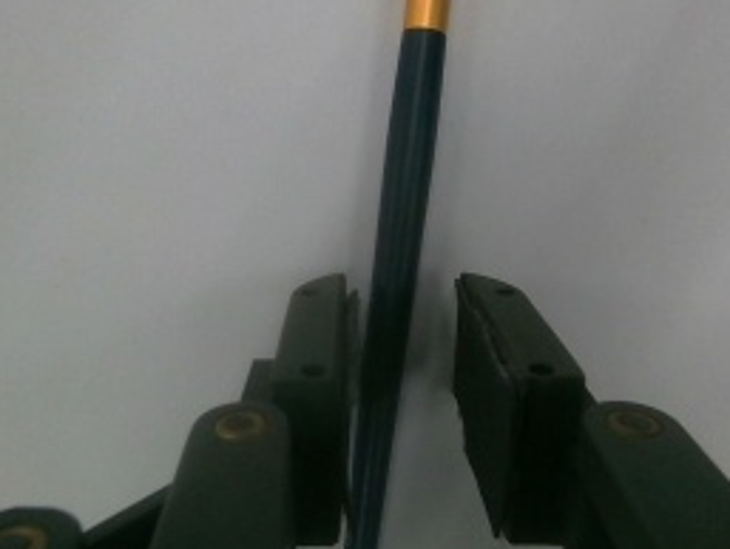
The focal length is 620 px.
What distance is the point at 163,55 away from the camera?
108 millimetres

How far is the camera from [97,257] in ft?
0.356

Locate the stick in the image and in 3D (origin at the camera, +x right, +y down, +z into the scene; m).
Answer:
(396,231), at (0.005, -0.007, 0.107)

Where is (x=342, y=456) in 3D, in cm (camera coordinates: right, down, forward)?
(-0.3, 2.2, 7.3)

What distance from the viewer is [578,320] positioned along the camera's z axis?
0.115 m

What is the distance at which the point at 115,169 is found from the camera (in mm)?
108

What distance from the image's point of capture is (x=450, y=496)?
0.116m

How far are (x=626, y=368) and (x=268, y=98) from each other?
0.082 metres

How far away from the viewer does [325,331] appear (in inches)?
3.14

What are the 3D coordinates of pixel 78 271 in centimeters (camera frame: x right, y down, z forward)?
(-5.1, 0.0, 10.8)

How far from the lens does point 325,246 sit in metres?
0.111

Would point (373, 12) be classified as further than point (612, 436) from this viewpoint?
Yes

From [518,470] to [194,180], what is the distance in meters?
0.072

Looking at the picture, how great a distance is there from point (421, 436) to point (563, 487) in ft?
0.142

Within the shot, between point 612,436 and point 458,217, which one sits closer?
point 612,436

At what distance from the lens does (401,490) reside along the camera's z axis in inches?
4.52

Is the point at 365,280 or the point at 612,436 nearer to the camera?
the point at 612,436

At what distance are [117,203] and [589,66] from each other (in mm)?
88
